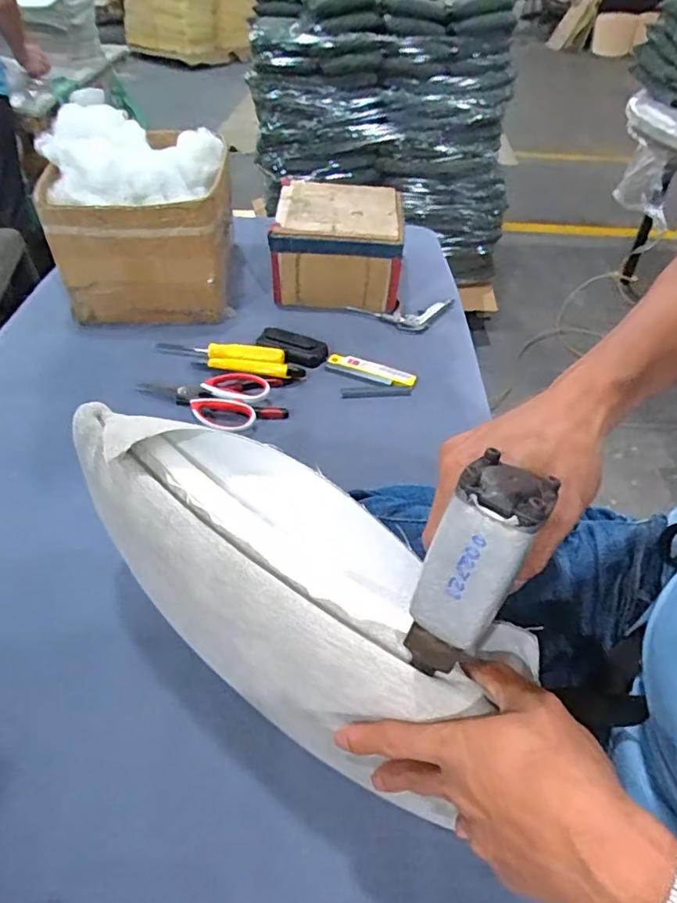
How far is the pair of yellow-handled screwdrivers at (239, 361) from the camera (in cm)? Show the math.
Opposite edges: (156, 347), (304, 370)
True size parallel to the image plane ≈ 22.3 cm
Apparent size = √((304 − 156)² + (370 − 347)²) = 150 px
Focal length ≈ 560 px
Distance from the camera = focal length × true size ÷ apparent size = 560 × 22.3 ÷ 150 = 83.3 cm
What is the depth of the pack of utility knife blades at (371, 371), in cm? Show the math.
Opposite edges: (327, 360), (416, 384)
True size parallel to the image plane ≈ 13.6 cm
Apparent size = √((416 − 327)² + (384 − 360)²) = 92 px
Distance from the camera = focal length × true size ÷ apparent size = 560 × 13.6 ÷ 92 = 82.8 cm
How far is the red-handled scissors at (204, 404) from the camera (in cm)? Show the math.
Opposite edges: (138, 389), (251, 406)
True size parallel to the image plane ≈ 15.6 cm
Apparent size = √((251 − 138)² + (406 − 389)²) = 114 px
Distance from the camera = focal length × true size ÷ apparent size = 560 × 15.6 ÷ 114 = 76.6 cm
